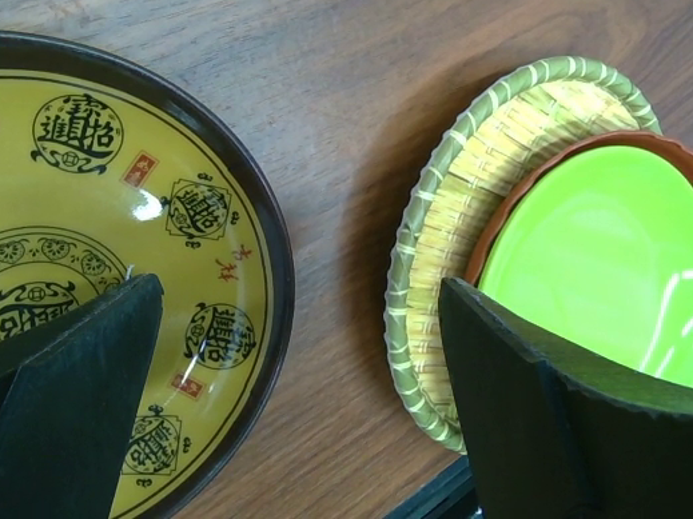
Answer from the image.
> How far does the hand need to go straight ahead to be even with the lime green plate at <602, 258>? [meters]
0.057 meters
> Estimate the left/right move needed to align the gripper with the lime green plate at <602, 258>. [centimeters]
13.5 centimeters to the right
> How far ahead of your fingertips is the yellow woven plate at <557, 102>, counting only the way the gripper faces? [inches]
3.7 inches
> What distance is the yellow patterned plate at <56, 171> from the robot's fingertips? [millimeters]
74 millimeters
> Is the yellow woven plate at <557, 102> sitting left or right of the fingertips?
right
